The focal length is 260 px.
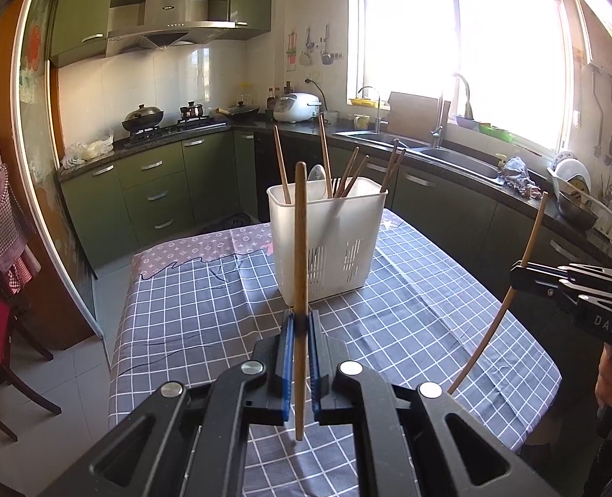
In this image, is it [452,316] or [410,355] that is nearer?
[410,355]

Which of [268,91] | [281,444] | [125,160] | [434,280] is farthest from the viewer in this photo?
[268,91]

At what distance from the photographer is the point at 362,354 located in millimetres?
287

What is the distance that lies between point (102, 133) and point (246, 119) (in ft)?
3.830

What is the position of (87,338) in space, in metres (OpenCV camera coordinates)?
(-1.200, 0.485, 0.955)

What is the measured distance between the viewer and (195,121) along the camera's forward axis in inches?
64.89

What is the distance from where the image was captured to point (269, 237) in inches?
19.71

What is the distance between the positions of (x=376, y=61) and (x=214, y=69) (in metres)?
1.381

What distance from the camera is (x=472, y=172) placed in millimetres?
739

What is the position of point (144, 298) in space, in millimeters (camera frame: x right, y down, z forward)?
(-259, 79, 347)

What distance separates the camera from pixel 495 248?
2.321 ft

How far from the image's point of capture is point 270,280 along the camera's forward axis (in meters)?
0.397

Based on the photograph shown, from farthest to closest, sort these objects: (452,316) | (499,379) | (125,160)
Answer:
(125,160), (452,316), (499,379)

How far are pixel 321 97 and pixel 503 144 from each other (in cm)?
126.3

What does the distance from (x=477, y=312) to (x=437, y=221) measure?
0.602 meters

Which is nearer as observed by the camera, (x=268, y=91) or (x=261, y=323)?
(x=261, y=323)

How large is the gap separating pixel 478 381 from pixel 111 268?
197.7 cm

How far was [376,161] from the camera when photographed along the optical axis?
96.0 centimetres

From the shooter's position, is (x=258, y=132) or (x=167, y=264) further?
(x=258, y=132)

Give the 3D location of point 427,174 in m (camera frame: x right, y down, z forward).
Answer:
(0.433, -0.268, 0.817)

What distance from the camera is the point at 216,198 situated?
1838 millimetres

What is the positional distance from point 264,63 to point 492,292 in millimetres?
2277

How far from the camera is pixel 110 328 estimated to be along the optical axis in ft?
3.447
